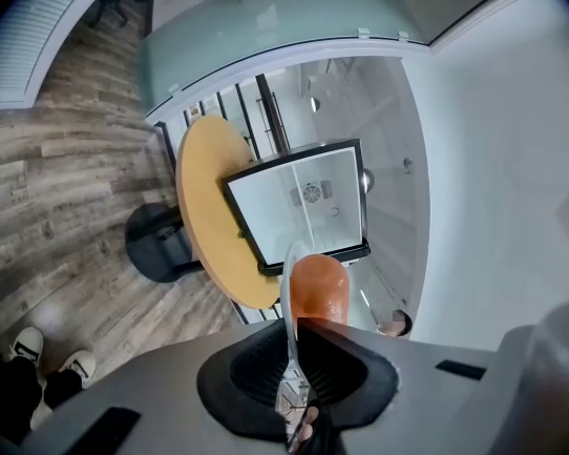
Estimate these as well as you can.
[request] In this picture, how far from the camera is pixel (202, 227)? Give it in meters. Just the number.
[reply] 0.396
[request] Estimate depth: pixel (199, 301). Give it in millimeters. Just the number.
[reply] 1121
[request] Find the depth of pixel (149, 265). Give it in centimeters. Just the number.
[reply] 79.9
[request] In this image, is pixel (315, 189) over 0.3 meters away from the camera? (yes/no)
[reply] yes
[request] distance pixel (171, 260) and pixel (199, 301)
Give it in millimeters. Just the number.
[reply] 406
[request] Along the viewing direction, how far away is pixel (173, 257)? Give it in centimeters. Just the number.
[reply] 100.6
